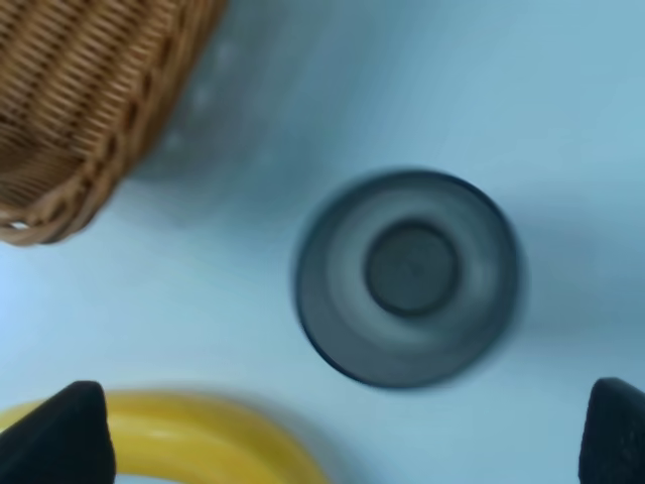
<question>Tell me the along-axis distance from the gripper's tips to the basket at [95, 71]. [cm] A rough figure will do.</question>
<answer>21</answer>
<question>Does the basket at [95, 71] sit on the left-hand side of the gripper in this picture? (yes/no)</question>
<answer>yes</answer>
